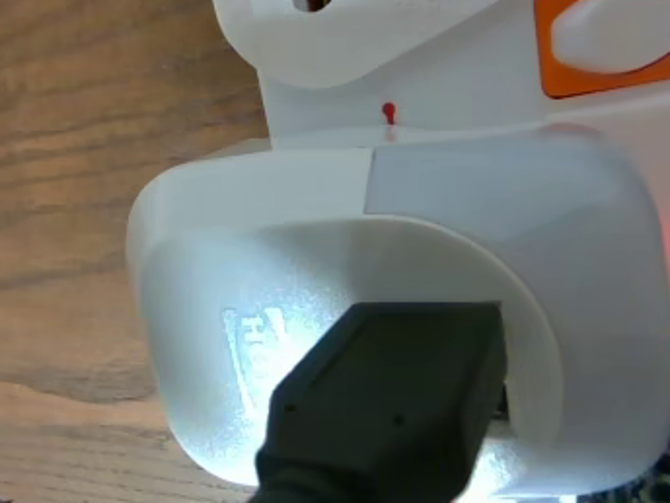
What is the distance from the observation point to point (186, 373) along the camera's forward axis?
0.09 meters

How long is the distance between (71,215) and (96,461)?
79mm

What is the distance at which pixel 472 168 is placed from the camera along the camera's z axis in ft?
0.25

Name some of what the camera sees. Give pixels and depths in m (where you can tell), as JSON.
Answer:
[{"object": "adapter", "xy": [388, 252], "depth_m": 0.073}, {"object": "black cable plug", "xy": [380, 408]}]

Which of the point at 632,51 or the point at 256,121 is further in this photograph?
the point at 256,121

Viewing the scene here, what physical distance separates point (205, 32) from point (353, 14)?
5.0 cm

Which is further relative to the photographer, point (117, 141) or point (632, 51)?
point (117, 141)

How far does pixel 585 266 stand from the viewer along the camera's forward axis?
7.1 cm

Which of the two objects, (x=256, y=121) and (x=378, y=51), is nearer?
(x=378, y=51)

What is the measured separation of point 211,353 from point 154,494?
0.12 m

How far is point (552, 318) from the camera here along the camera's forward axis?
0.233ft

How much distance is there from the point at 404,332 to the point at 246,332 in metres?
0.03

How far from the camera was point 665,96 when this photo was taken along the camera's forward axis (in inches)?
3.61

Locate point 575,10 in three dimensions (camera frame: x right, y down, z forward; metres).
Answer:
(0.032, -0.033, 0.089)

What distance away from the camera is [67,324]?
0.17 meters

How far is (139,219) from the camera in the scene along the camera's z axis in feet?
0.29

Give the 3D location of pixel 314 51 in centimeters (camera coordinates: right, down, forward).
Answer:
(-0.3, -3.2, 10.0)

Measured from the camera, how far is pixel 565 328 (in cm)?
7.1
